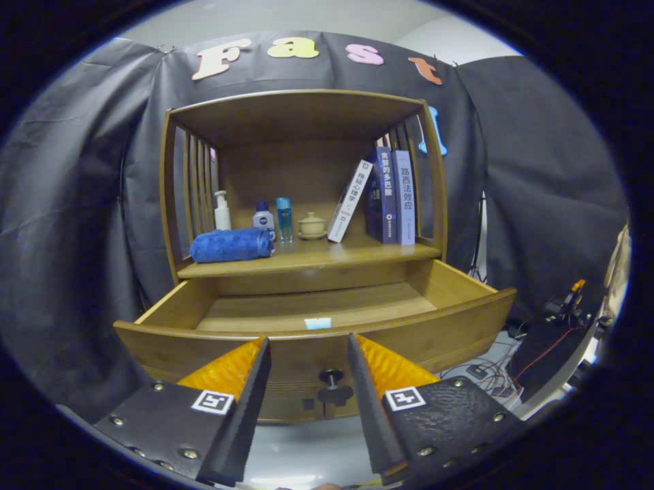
(1) Say the depth of the open drawer at (312, 320). Measure in cm. Digits only.
Solution: 39.6
(2) Tell me the distance from the viewpoint to the wooden open-shelf cabinet at (305, 184). Measure in cm. Digits only.
Solution: 71.3
(3) distance from camera to the surface at (275, 318)? Measure in cm. Digits only.
Solution: 40.5
(4) Depth reading at the countertop shelf at (346, 254)? Measure in cm. Digits only.
Solution: 44.6
(5) How far into the scene is the surface at (454, 294), counting from the camera? Measure in cm. Digits only.
Solution: 35.5
(6) Compute the norm of the vector from the surface at (161, 282) to the wooden open-shelf cabinet at (305, 184). Measure in cm. Digits only.
Solution: 67.2
(7) For this image, is the camera closer to the surface at (271, 228) or not, when compared with the surface at (225, 407)?
Solution: no
